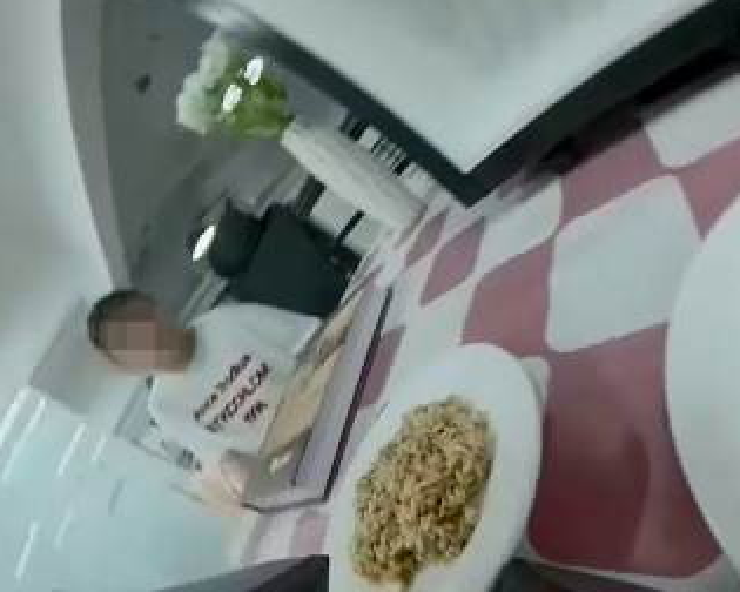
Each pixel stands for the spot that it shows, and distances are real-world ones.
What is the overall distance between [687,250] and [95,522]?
137.89 inches

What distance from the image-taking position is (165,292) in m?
4.648

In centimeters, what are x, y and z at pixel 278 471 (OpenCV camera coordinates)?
(-8.1, 14.3, 27.1)

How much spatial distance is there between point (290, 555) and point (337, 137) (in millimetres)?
476

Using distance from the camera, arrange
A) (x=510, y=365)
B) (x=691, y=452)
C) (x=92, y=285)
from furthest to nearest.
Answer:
1. (x=92, y=285)
2. (x=510, y=365)
3. (x=691, y=452)

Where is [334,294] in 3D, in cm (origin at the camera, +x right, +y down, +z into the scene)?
(-12.5, -0.6, 127.9)

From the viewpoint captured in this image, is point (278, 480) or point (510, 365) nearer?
point (510, 365)

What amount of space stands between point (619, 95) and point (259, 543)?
46.0 cm

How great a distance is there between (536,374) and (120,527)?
132.30 inches

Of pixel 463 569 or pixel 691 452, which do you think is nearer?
pixel 691 452

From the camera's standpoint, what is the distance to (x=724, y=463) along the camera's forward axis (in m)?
0.053

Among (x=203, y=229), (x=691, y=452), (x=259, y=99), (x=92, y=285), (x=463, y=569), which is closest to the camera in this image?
(x=691, y=452)

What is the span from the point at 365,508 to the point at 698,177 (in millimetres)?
220

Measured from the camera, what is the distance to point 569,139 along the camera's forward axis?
0.242m

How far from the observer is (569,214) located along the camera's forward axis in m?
0.196

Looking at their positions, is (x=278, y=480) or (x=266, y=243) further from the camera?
(x=266, y=243)

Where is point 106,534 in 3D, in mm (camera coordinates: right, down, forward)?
(-2171, 1711, 2069)

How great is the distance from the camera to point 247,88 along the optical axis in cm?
40.1

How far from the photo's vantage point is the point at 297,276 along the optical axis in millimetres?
1308

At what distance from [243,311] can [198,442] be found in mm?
413

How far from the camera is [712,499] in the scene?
0.050m

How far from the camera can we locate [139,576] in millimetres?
1985

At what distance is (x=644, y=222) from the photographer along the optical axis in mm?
139
